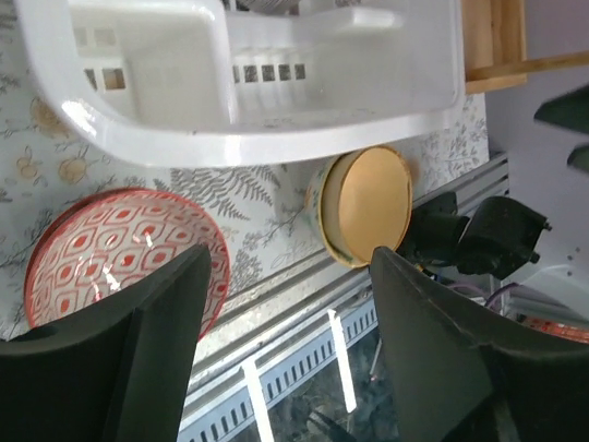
Question: Estimate how far from the lens the red-patterned bowl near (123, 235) is.
Answer: Approx. 0.288 m.

Question: Is the dish rack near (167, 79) inside 0.08 m of the manipulator's finger tips?
Answer: No.

Question: Estimate how far the red-patterned bowl sits to the left or right of the gripper tips.
Answer: Left 0.115 m.

